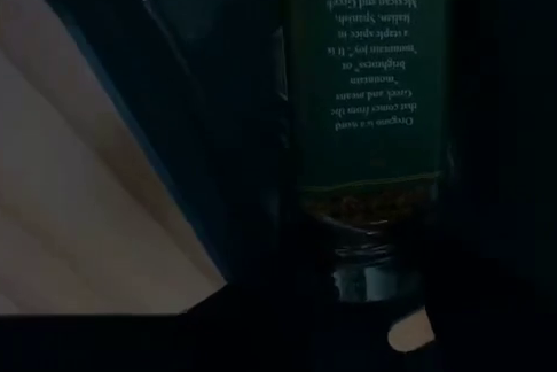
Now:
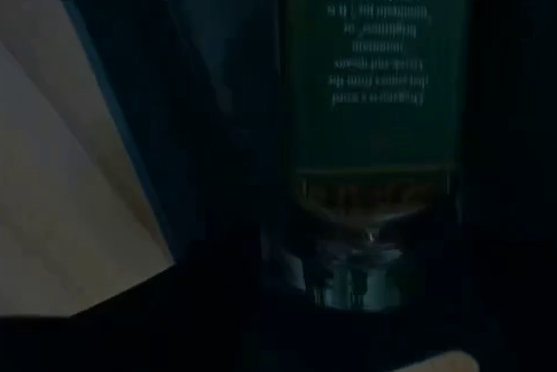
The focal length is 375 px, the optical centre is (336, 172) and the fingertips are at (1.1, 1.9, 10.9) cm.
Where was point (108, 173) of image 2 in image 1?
[110, 165]
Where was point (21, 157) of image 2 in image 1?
[23, 156]
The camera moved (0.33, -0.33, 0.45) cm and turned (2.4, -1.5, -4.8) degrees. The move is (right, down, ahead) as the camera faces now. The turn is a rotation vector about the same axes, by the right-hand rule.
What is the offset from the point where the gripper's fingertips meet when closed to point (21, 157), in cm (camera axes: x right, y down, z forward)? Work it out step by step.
Same point in image 1: (23, 156)
Lens distortion: small
With the camera's turn undone = (23, 156) rotated by (-2.4, 1.5, 4.8) degrees = (42, 147)
Shift in x = 42 - 21 = 21 px
Pixels from centre = 42 - 336 = -294 px
Depth = (focal length × move right - pixels from centre × move ahead) / shift = (375 × 0.33 - (-294) × 0.45) / 21 = (123.75 - (-132.3)) / 21 = 256.05 / 21 = 12.2 cm
Right of the camera ≈ -10.4 cm
Down from the camera ≈ -0.5 cm
Offset = (right, down, depth) - fingertips = (-10.4, -0.5, 12.2) - (1.1, 1.9, 10.9) = (-11.5, -2.4, 1.3) cm
Between the fingers? no
